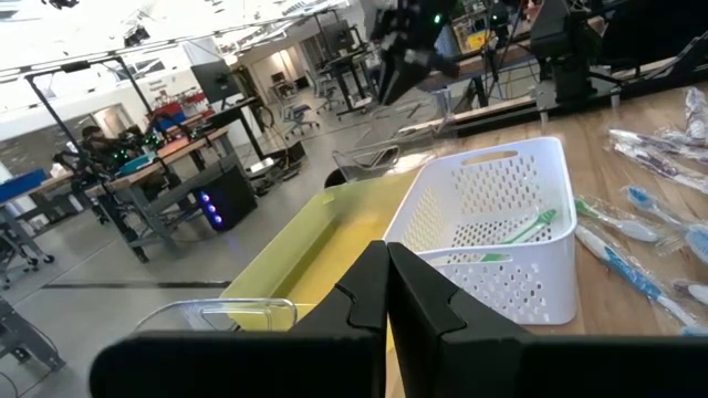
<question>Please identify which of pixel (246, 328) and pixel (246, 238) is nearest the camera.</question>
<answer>pixel (246, 328)</answer>
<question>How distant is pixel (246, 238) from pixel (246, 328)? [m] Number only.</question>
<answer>3.08</answer>
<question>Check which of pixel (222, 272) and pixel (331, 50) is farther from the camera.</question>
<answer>pixel (331, 50)</answer>
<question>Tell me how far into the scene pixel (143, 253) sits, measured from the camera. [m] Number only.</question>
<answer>3.79</answer>
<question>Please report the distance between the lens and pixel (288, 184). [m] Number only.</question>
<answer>4.30</answer>
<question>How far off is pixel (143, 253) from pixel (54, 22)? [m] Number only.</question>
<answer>2.78</answer>
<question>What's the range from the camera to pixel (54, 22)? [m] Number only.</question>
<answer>3.95</answer>
